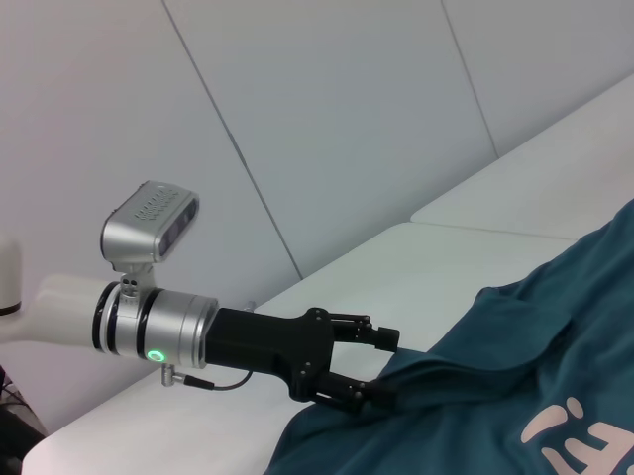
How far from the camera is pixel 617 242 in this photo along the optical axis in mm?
543

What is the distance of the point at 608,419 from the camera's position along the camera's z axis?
0.365 m

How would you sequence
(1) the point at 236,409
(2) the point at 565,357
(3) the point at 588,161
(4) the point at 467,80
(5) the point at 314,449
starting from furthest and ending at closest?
(4) the point at 467,80, (3) the point at 588,161, (1) the point at 236,409, (5) the point at 314,449, (2) the point at 565,357

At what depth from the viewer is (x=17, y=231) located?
2.458ft

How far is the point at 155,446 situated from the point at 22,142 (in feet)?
1.299

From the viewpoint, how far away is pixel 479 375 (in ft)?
1.435

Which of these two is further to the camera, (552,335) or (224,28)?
(224,28)

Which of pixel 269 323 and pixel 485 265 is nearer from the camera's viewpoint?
pixel 269 323

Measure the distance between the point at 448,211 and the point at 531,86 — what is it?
0.307 meters

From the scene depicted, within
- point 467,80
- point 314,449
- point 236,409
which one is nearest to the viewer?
point 314,449

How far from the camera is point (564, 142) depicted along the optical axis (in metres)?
0.897

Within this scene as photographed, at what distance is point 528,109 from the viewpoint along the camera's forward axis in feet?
3.305

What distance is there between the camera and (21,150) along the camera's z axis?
73.0 centimetres

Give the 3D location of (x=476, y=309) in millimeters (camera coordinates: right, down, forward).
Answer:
(130, 58, 506)

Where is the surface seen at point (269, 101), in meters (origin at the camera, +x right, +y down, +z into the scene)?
(-0.074, -0.195, 0.842)

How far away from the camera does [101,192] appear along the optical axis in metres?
0.777

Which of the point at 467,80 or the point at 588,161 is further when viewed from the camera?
the point at 467,80

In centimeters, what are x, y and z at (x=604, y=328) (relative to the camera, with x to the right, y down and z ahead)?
(20.5, 6.4, 44.0)

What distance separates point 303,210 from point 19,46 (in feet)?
1.369

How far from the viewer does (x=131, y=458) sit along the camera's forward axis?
0.607 m

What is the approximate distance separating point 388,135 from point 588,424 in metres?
0.620

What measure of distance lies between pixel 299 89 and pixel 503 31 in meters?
0.356

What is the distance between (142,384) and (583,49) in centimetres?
87.8
